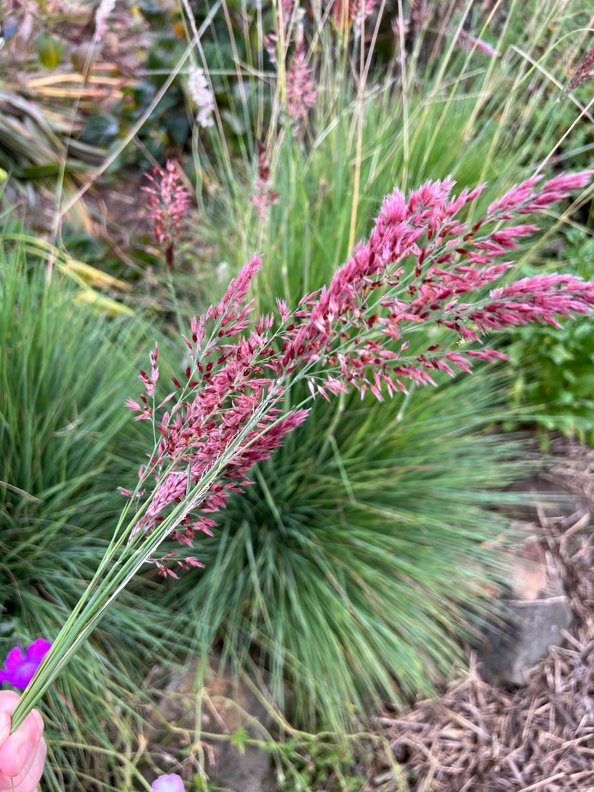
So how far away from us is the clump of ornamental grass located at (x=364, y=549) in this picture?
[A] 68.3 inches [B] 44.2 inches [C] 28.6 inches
C
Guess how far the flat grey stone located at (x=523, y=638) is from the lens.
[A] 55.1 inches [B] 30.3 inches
B
